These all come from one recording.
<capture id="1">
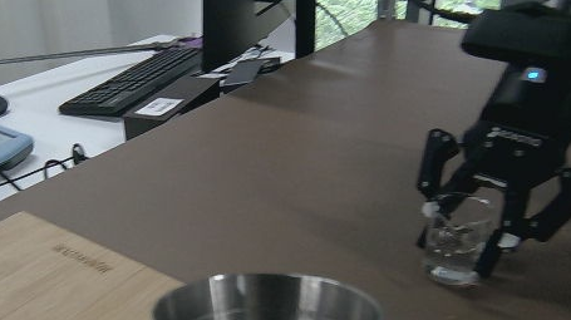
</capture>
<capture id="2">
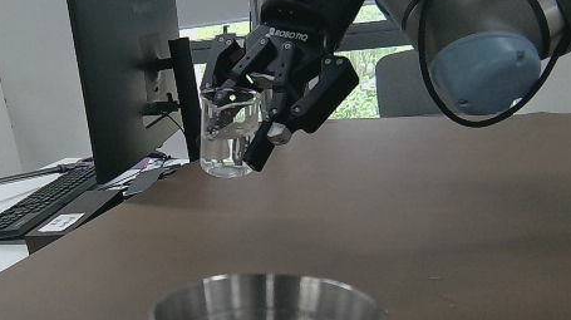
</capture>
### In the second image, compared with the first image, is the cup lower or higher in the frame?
higher

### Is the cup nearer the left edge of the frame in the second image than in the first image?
yes

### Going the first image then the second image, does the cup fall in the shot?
no

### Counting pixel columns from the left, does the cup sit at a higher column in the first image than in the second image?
yes

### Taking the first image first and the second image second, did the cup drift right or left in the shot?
left

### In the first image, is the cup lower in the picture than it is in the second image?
yes

